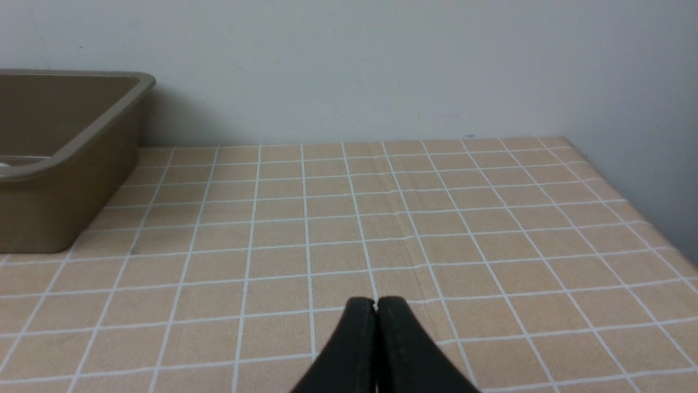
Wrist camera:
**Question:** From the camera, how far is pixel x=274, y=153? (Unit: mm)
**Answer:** approx. 564 mm

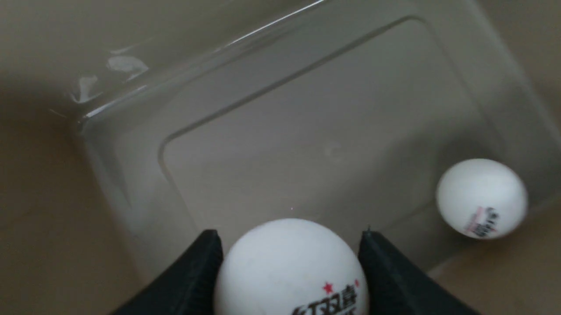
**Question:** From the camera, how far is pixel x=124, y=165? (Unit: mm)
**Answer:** approx. 207 mm

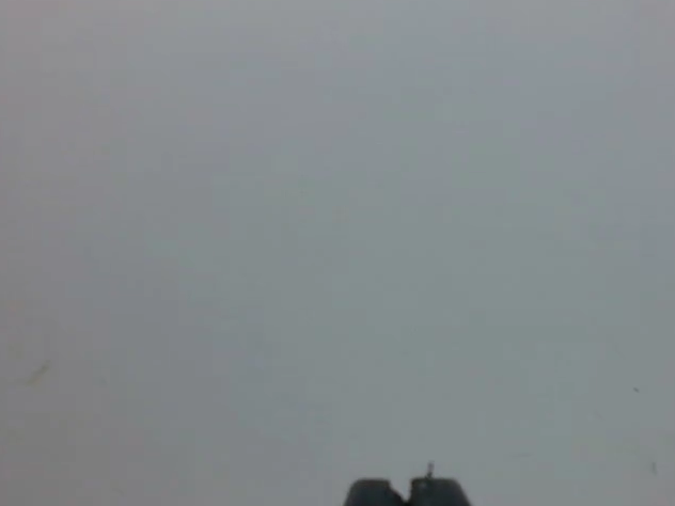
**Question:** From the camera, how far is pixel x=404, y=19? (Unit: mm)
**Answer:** approx. 548 mm

